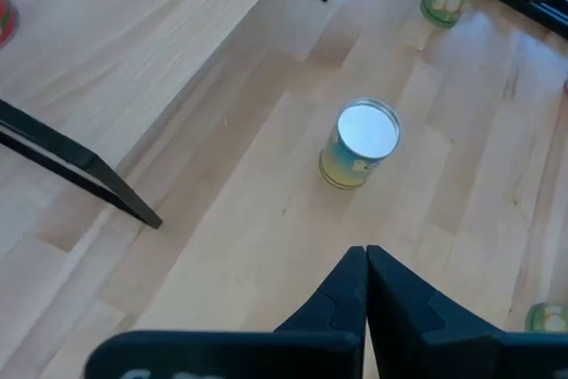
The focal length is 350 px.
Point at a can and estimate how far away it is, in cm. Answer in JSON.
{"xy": [365, 135], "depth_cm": 35.8}
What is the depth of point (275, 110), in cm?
45.0
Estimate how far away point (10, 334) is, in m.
0.32
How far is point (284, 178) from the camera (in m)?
0.42
